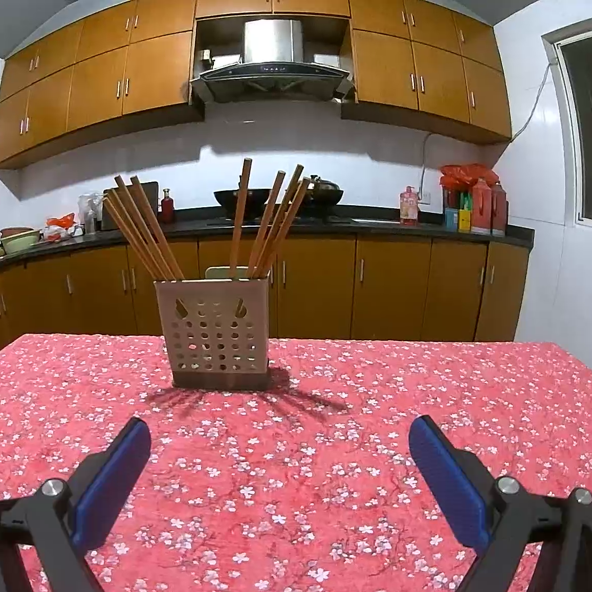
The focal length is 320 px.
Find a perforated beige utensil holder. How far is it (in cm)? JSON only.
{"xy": [215, 322], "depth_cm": 36.0}
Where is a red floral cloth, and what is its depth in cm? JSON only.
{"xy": [280, 527], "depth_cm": 21.0}
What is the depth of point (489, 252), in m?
1.453
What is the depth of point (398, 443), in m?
0.294
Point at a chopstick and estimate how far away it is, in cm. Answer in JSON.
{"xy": [240, 213], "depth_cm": 28.1}
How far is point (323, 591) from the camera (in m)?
0.157
